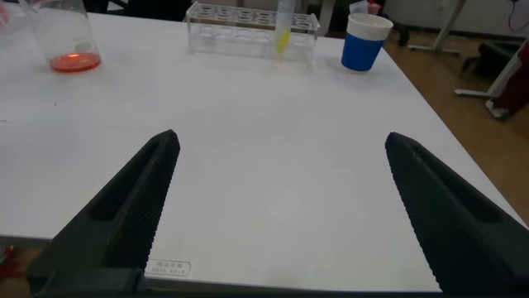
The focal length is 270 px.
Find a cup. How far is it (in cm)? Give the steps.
Location: (369, 27)
Endpoints: (361, 70), (372, 15)
Size in pixels = √((372 - 361)² + (70 - 15)²) = 56 px
Real size ≈ 10.0 cm
Depth = focal length · real size / size in pixels = 270 · 10.0 / 56 = 48.2 cm
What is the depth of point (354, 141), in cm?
36.1
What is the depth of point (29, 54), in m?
0.452
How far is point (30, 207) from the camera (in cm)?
24.4
